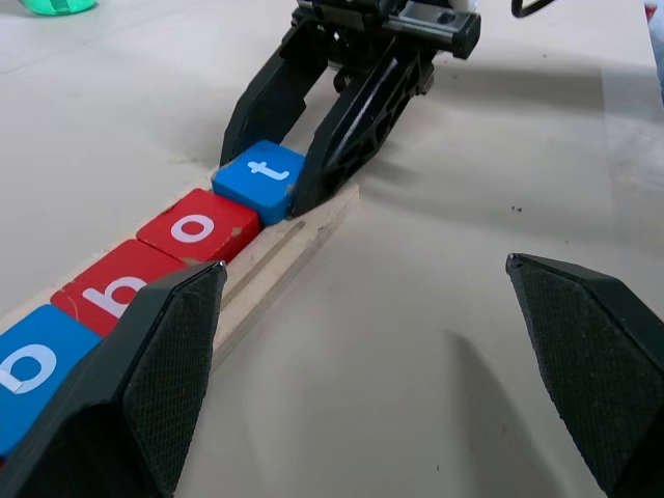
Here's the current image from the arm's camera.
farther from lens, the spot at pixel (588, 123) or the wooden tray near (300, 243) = spot at pixel (588, 123)
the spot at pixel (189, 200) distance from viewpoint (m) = 0.15
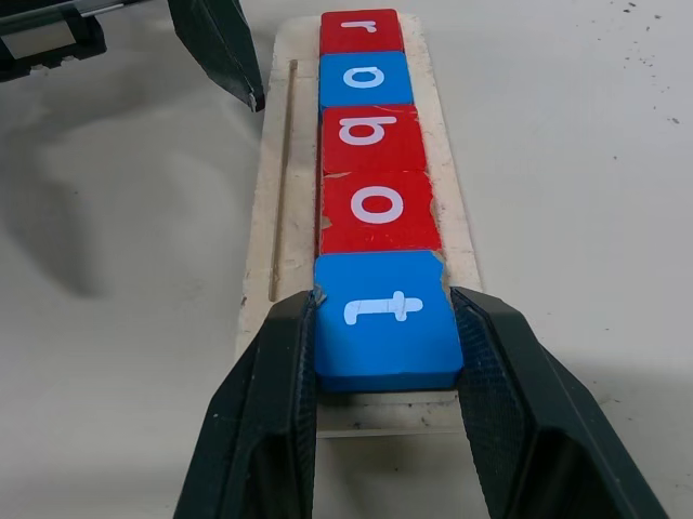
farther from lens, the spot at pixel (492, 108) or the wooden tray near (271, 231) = spot at pixel (492, 108)
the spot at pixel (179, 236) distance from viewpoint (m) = 0.14
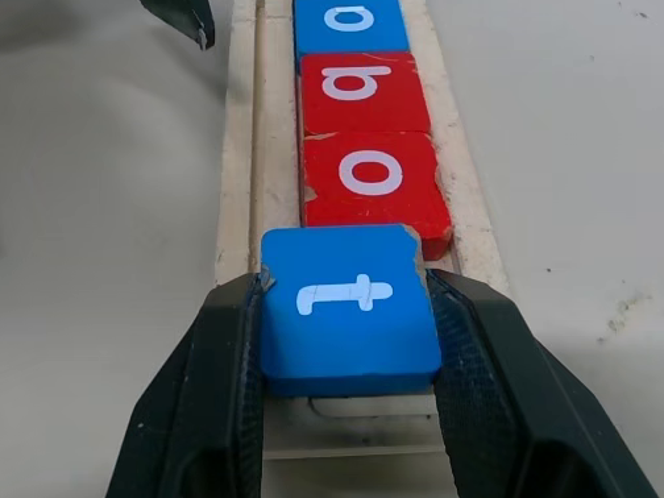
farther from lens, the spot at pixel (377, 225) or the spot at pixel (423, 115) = spot at pixel (423, 115)
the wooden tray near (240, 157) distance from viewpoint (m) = 0.13
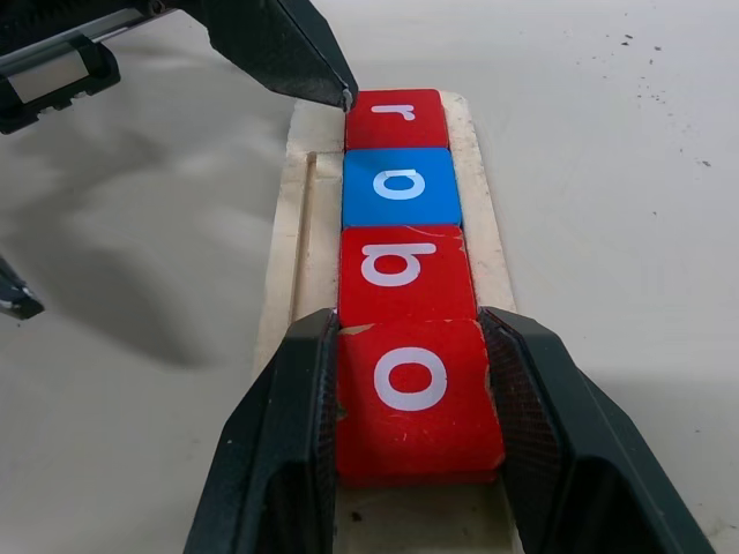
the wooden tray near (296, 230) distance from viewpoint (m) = 0.13
